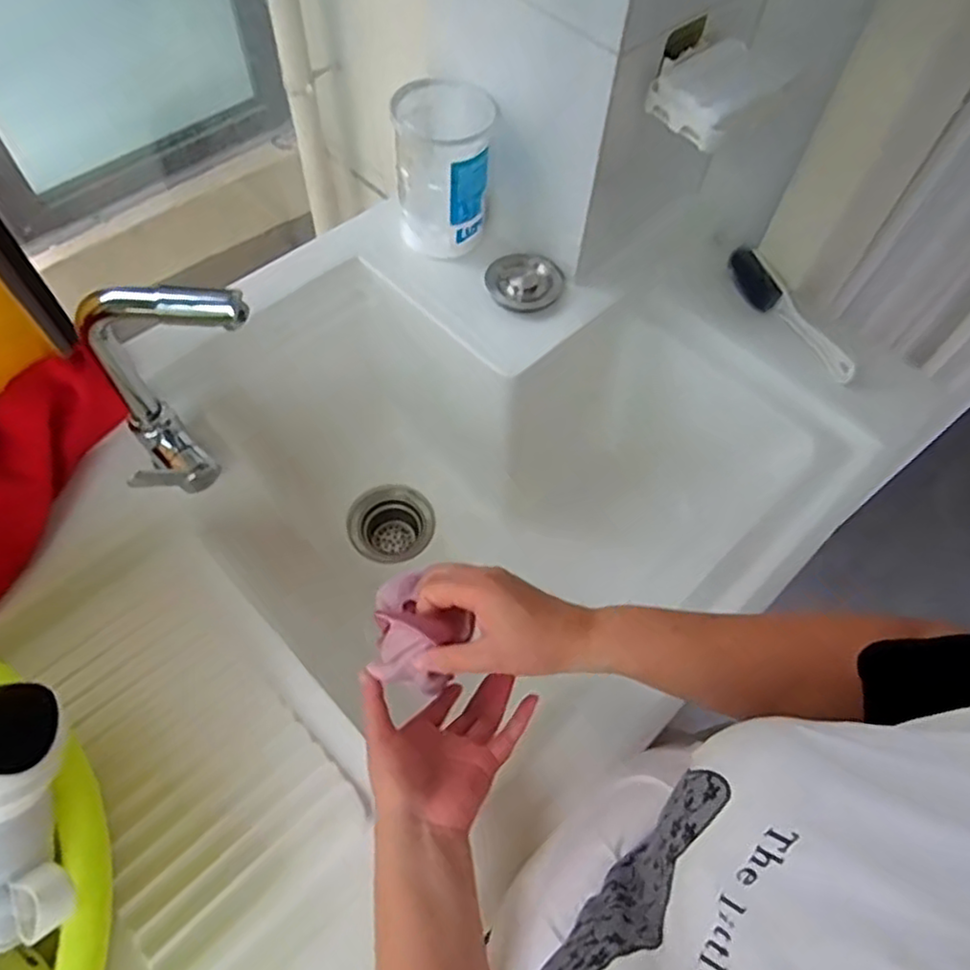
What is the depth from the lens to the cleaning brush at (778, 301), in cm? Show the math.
Opposite edges: (730, 254), (848, 385)
Physical size parallel to the image plane ≈ 20.5 cm
Apparent size = √((848 − 730)² + (385 − 254)²) = 176 px
Focal length ≈ 690 px
Depth = focal length × physical size ÷ apparent size = 690 × 20.5 ÷ 176 = 80.4 cm
